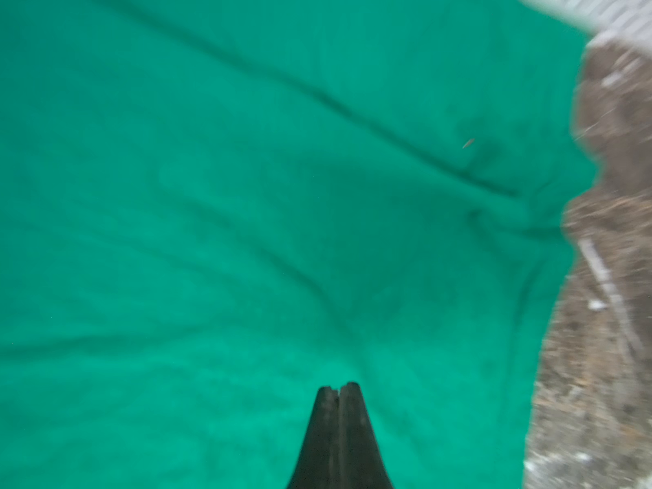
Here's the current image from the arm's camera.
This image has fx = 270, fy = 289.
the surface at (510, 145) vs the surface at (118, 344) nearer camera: the surface at (118, 344)
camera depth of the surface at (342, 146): 14.8 cm
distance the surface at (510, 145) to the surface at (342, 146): 10.4 cm
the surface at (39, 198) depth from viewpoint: 13.0 cm
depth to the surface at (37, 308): 13.0 cm
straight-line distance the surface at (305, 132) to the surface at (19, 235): 13.8 cm
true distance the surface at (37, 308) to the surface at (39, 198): 4.6 cm
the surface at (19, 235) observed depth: 12.9 cm
